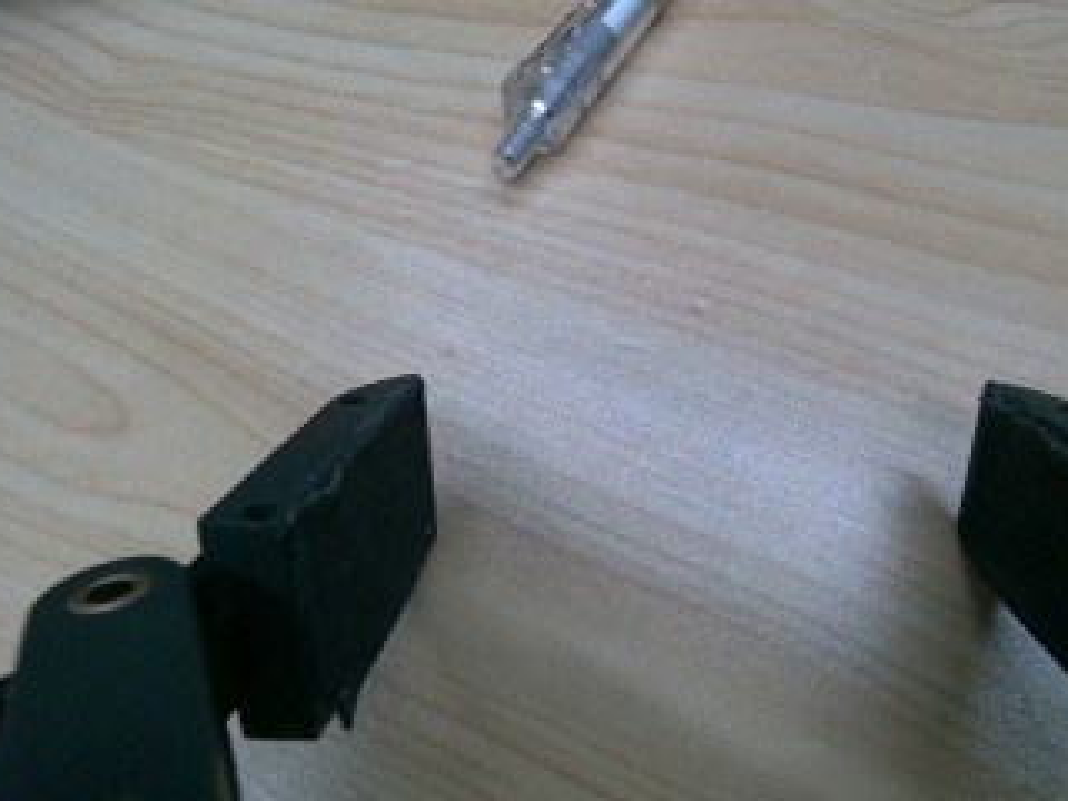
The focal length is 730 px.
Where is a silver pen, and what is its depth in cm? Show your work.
Pixel: (552, 91)
Opposite edges: (533, 53), (594, 99)
Size in the image = sqrt((594 - 533)^2 + (99 - 53)^2) = 76 px
Actual size ≈ 1.4 cm
Depth = focal length * actual size / size in the image = 730 * 1.4 / 76 = 13.4 cm
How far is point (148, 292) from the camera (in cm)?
12.1
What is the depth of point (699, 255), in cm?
12.5
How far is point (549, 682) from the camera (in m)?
0.09
